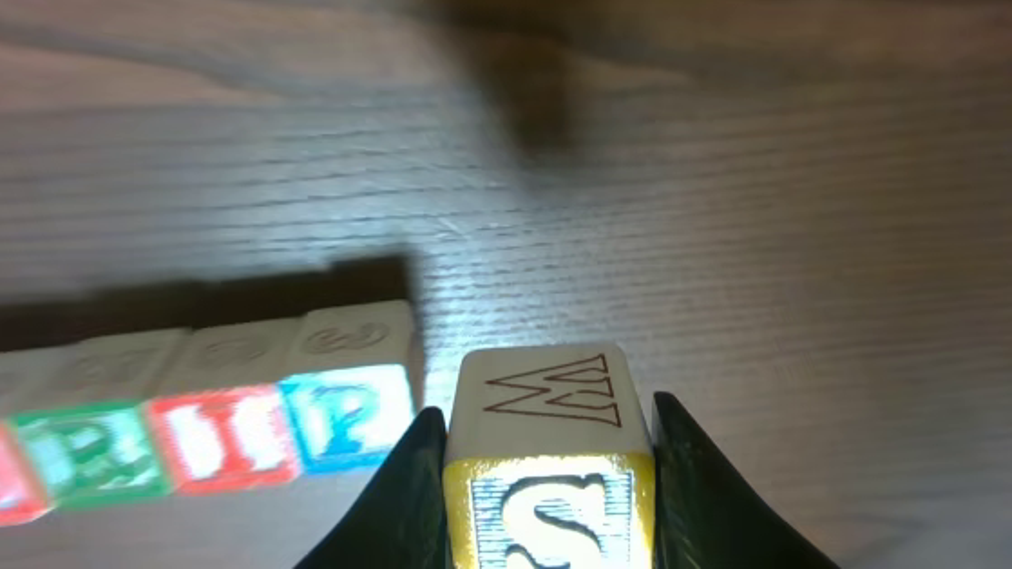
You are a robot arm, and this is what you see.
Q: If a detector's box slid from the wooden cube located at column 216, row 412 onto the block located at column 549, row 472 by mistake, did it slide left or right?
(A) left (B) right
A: B
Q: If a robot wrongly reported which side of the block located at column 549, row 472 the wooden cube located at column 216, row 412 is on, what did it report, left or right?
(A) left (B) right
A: B
